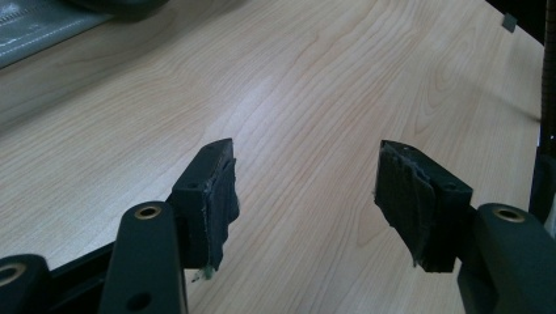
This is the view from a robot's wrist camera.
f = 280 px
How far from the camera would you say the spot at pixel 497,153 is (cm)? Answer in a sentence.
In camera coordinates, the spot at pixel 497,153 has a depth of 28.4 cm.
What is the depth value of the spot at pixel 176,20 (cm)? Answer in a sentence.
The depth at the spot at pixel 176,20 is 22.7 cm.
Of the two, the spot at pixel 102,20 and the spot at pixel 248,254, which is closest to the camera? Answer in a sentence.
Between the spot at pixel 102,20 and the spot at pixel 248,254, the lens is nearest to the spot at pixel 248,254.
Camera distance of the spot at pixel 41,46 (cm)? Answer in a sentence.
The spot at pixel 41,46 has a depth from the camera of 17.7 cm.
